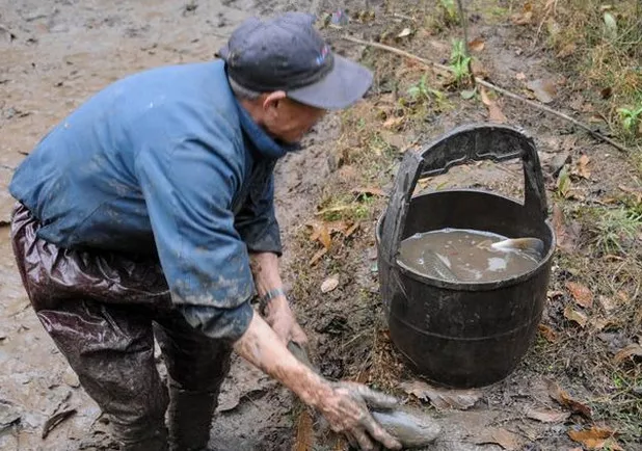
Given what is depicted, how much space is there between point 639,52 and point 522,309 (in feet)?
11.5

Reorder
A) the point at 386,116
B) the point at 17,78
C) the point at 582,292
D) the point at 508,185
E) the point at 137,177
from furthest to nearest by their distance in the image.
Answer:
1. the point at 17,78
2. the point at 386,116
3. the point at 508,185
4. the point at 582,292
5. the point at 137,177

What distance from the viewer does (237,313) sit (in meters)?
2.28

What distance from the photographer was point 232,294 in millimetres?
2227

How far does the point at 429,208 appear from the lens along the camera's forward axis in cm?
352

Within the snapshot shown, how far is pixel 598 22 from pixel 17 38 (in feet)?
18.5

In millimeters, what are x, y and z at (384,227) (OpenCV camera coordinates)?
(255, 6, 2982)

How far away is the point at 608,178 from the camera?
462 cm

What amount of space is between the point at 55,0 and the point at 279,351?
7.39 metres

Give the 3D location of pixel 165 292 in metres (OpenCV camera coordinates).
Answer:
(-0.57, 0.25, 2.74)

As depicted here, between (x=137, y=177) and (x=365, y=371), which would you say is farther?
(x=365, y=371)

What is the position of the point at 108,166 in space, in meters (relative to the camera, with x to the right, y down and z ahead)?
(-0.67, -0.18, 2.35)

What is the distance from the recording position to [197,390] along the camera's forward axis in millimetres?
3275

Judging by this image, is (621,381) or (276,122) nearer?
(276,122)

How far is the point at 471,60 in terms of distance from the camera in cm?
569

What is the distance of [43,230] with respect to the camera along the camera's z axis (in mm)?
2615

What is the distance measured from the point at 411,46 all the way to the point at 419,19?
59 centimetres

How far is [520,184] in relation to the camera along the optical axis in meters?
4.62

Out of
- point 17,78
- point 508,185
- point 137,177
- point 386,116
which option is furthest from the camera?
point 17,78

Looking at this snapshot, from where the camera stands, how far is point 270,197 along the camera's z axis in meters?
2.98

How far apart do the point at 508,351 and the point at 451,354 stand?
24 cm

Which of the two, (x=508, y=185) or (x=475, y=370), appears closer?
(x=475, y=370)

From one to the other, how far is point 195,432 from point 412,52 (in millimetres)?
3958
